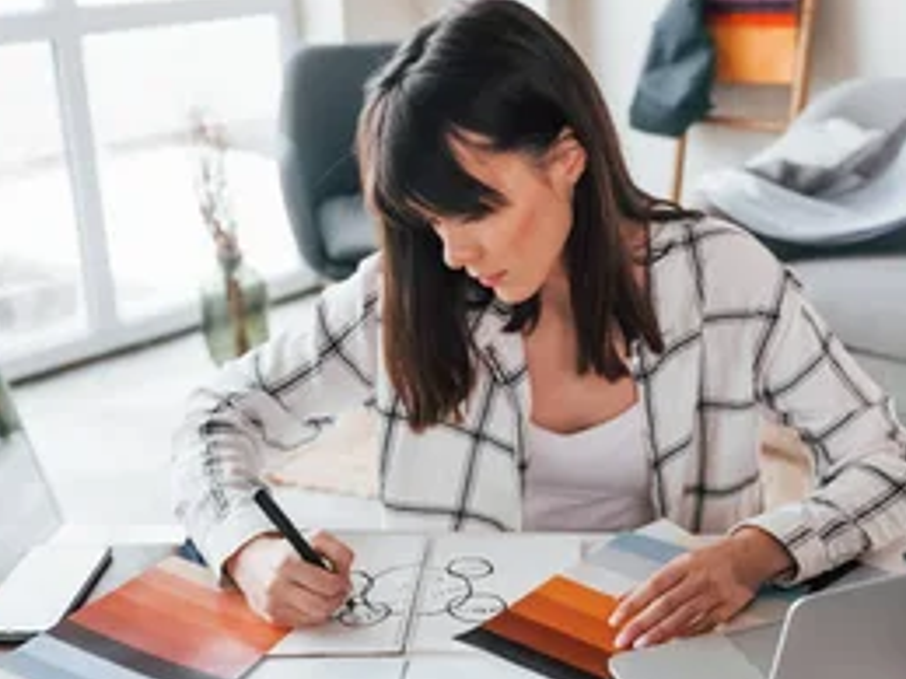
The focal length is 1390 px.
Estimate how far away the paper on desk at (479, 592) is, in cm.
110.4
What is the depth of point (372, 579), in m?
1.06
